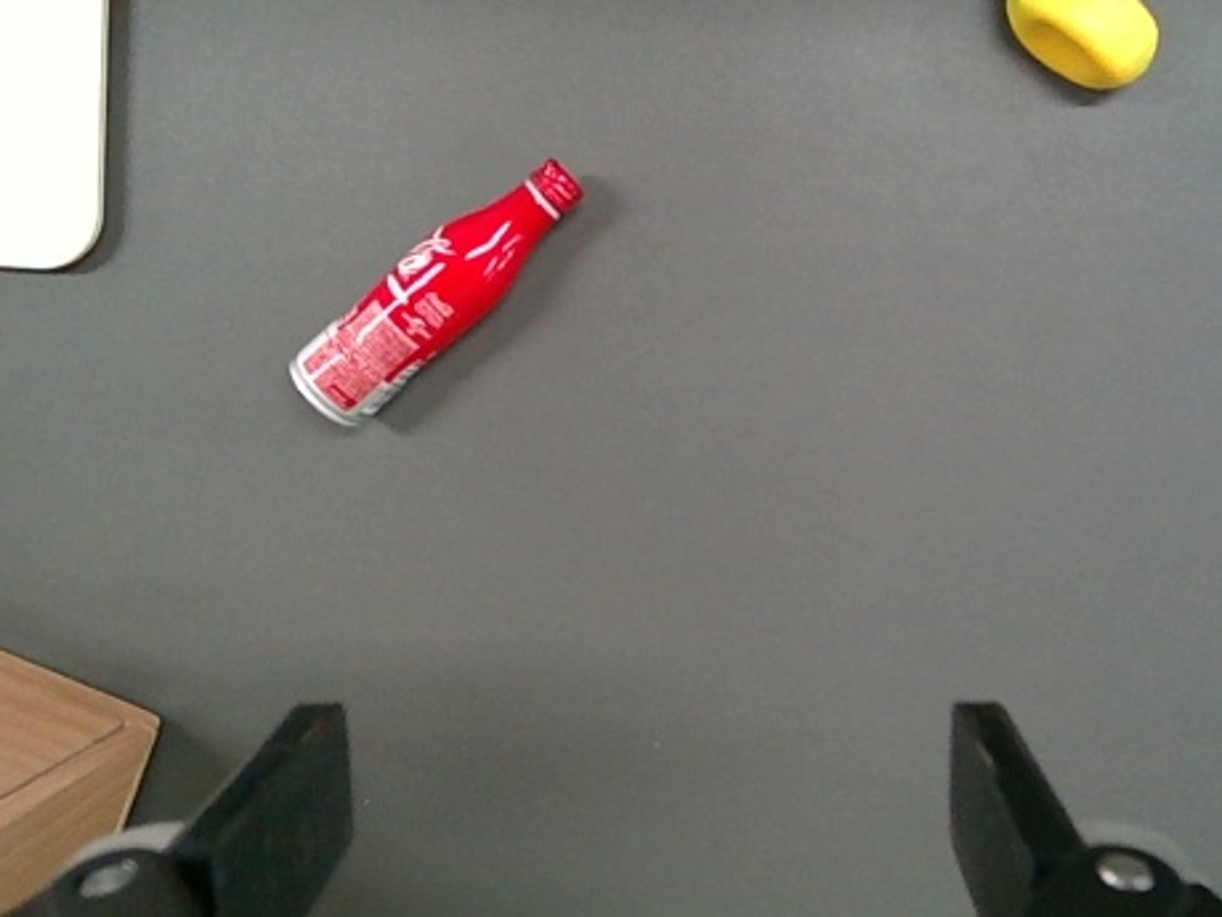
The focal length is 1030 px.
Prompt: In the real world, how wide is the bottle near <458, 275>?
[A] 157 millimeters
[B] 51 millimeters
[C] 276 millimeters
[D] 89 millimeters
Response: [B] 51 millimeters

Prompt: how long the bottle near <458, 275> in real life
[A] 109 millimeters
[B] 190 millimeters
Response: [B] 190 millimeters

